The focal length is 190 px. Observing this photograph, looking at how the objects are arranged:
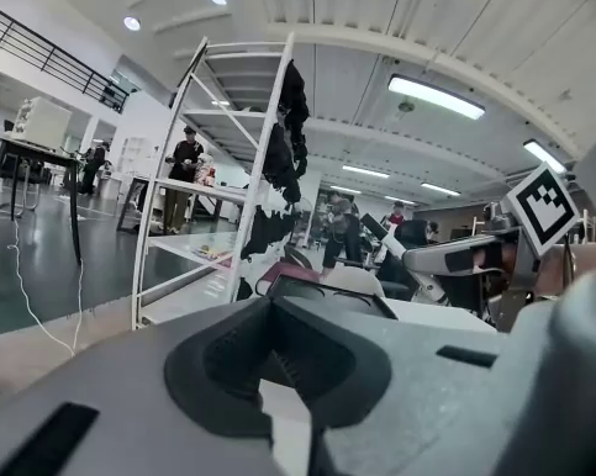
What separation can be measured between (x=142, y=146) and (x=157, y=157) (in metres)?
4.376

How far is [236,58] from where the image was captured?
750 mm

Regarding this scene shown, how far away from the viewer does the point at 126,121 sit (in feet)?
10.687

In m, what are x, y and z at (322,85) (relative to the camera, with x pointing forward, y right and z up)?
(2.098, 0.423, 2.096)

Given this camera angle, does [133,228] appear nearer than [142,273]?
No

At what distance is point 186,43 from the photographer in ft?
7.992

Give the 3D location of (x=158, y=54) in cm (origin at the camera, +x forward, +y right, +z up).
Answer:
(255.5, -351.3, 473.2)

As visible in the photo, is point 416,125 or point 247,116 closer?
point 247,116

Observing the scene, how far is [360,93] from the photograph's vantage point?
211.2cm

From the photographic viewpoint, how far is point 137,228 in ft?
6.248

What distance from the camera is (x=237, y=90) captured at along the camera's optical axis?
43.10 inches

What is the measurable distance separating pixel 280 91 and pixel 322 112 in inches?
102.09

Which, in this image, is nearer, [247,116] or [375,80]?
[247,116]

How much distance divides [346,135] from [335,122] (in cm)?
30.5

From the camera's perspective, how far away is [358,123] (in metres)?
2.971

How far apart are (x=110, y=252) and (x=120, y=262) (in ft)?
0.756

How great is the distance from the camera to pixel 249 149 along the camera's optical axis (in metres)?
1.349

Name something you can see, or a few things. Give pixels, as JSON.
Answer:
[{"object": "white shelving rack", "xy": [193, 266]}]
